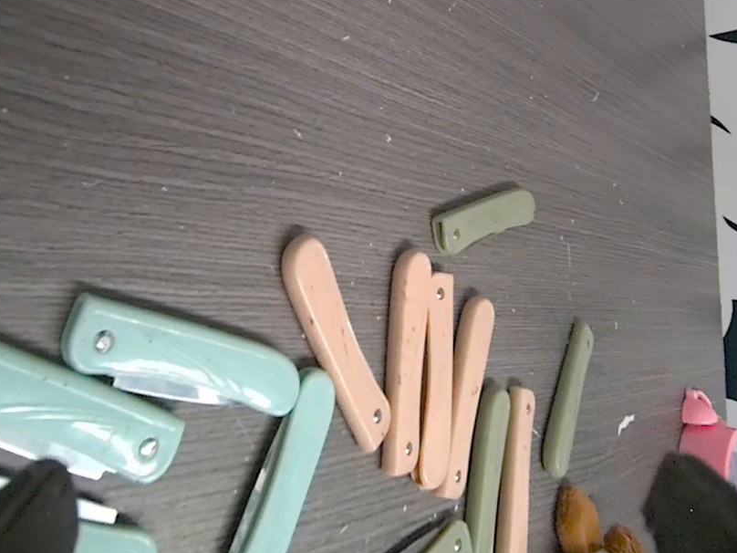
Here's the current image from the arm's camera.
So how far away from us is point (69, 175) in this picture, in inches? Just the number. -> 7.8
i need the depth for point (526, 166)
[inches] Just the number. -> 16.6
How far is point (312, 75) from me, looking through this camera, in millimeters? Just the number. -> 275
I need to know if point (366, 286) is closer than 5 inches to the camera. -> no
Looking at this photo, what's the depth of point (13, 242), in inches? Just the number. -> 7.4
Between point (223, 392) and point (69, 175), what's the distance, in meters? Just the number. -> 0.093
